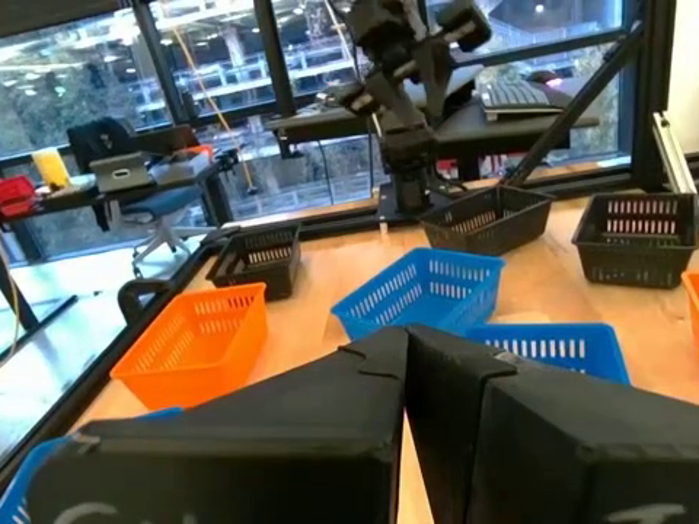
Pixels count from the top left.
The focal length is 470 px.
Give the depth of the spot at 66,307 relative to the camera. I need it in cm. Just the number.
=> 319.9
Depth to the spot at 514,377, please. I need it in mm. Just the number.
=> 62
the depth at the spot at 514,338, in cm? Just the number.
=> 38.6
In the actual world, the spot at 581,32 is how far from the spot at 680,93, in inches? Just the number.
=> 28.3
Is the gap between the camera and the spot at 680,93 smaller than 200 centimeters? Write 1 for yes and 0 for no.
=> 0
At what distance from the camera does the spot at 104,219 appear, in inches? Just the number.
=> 126.8
